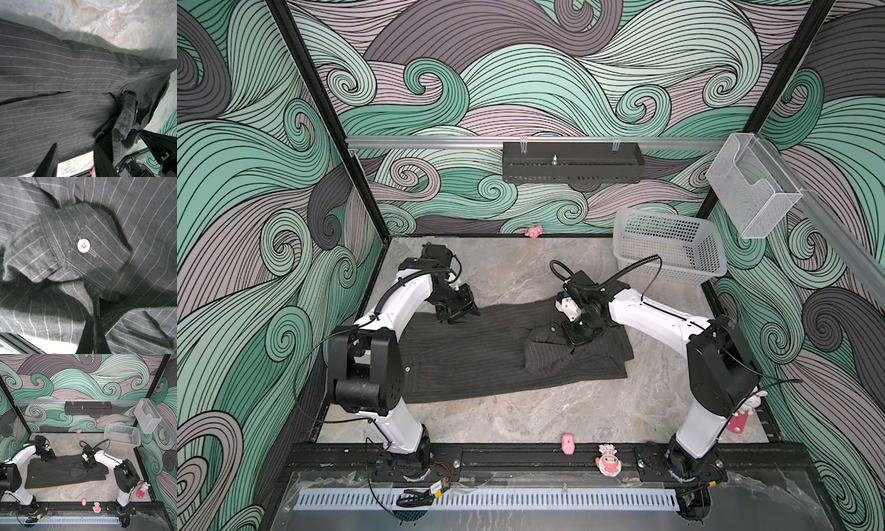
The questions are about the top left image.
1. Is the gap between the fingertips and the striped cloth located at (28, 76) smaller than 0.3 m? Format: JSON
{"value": true}
